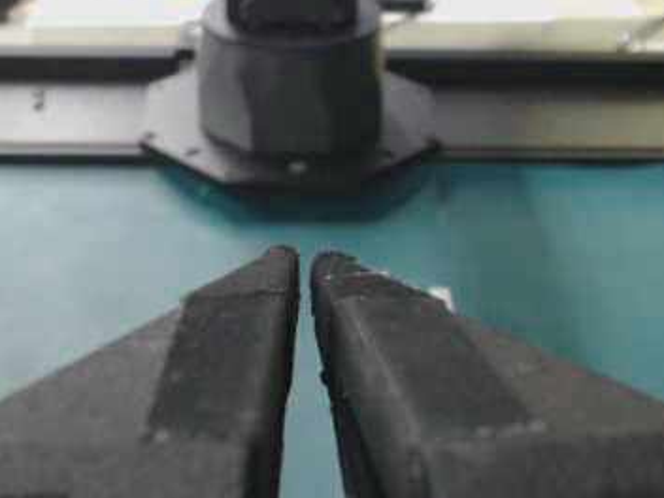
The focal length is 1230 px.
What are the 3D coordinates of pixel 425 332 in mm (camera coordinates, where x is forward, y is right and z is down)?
(120, 9, 8)

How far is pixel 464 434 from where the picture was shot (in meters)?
0.094

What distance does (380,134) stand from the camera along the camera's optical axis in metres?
0.826

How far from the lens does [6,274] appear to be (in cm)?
70.2

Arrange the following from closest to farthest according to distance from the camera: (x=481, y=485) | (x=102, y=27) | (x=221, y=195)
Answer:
(x=481, y=485), (x=221, y=195), (x=102, y=27)

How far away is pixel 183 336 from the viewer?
11.7cm

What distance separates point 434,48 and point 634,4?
0.330m

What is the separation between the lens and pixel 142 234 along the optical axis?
0.744 meters

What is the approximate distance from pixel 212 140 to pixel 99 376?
0.717 metres

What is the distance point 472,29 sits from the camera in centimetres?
111.4

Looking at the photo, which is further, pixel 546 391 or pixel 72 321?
pixel 72 321

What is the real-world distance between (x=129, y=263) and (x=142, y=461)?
0.635 metres

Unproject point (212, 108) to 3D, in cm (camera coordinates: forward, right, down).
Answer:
(80.5, -7.9, -9.3)

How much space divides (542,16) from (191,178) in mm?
479

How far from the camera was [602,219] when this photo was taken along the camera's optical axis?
78.2 cm

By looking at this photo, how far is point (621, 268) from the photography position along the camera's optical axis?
72.9 centimetres

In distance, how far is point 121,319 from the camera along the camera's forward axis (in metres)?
0.671

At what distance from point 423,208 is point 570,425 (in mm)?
688

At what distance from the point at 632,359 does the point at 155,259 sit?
0.275 metres

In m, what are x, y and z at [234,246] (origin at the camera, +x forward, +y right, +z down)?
(0.731, -0.058, -0.002)

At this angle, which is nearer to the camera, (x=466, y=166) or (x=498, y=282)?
(x=498, y=282)

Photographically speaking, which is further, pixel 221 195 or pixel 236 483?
pixel 221 195

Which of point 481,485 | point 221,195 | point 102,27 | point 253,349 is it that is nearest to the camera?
point 481,485
